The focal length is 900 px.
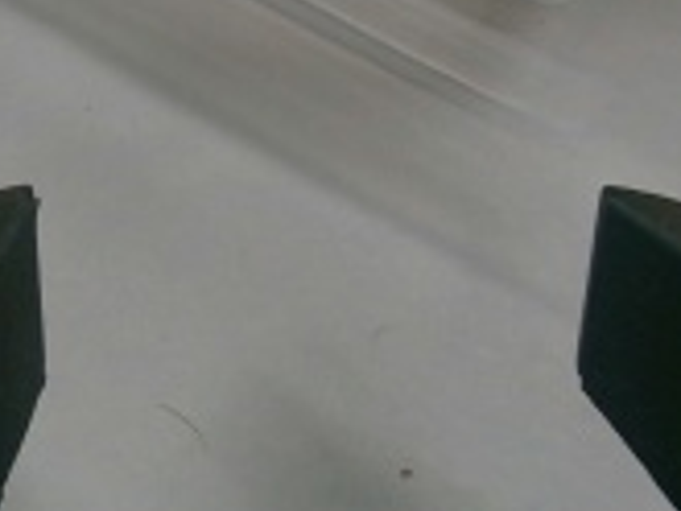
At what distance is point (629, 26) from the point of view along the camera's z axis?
0.202 m

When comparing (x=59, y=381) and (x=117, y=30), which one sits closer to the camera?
(x=59, y=381)

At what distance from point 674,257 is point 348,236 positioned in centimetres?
8.1

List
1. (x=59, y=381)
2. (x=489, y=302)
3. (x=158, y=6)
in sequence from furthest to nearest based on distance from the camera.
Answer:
(x=158, y=6) → (x=489, y=302) → (x=59, y=381)

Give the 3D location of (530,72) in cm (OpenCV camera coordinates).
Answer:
(3.9, -3.8, 19.1)

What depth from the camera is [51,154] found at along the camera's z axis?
0.162 m

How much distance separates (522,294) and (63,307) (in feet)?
0.262

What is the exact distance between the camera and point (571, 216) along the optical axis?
0.174 m

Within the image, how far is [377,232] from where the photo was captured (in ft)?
0.542

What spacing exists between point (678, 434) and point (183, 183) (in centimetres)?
10.0

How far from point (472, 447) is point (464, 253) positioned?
0.036 metres

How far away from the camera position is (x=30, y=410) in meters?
0.093

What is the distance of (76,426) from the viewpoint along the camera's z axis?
13.8cm

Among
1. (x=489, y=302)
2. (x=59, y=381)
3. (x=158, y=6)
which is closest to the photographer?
(x=59, y=381)

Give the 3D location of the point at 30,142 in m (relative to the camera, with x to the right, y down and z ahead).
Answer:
(-0.058, -0.021, 0.162)

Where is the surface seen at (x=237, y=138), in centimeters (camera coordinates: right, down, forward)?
(-2.0, -2.3, 17.0)

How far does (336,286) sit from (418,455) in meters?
0.032

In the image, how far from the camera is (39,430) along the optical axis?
137 mm

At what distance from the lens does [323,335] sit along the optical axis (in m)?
0.153

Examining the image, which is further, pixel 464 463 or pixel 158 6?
pixel 158 6

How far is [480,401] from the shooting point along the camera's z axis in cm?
15.3

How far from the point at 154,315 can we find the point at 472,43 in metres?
0.091

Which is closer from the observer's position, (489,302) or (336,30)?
(489,302)
